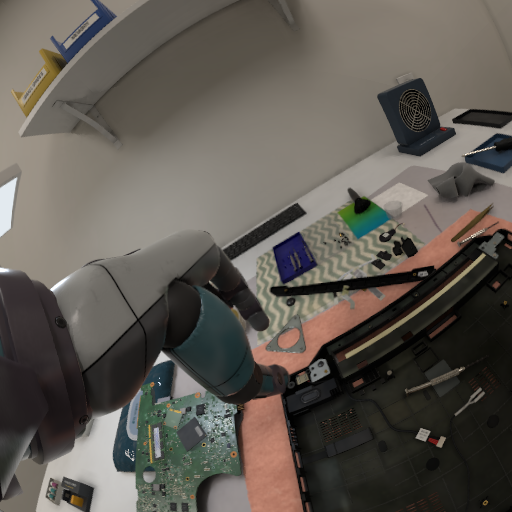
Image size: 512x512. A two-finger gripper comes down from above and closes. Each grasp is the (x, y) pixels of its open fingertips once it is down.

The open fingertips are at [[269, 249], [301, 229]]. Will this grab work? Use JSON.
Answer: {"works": false, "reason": "misses"}

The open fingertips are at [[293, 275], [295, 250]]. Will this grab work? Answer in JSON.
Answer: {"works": false, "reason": "slips"}

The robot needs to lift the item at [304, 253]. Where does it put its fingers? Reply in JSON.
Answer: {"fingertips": [[274, 268], [312, 245]]}

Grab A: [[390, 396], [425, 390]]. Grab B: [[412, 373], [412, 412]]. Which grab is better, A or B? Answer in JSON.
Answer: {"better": "B", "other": "finger_hits_object"}

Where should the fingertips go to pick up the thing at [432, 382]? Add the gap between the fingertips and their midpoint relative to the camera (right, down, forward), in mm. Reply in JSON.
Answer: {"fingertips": [[419, 370], [429, 403]], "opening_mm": 37, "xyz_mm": [157, 121, 161]}

